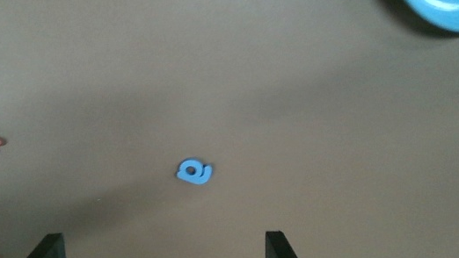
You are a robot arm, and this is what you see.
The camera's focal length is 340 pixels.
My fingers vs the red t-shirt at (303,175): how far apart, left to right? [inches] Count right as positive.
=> No red t-shirt in view
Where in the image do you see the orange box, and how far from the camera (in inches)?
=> No orange box visible
Point to the small blue letter, then give the depth in inches.
=> (194,171), 14.0 in
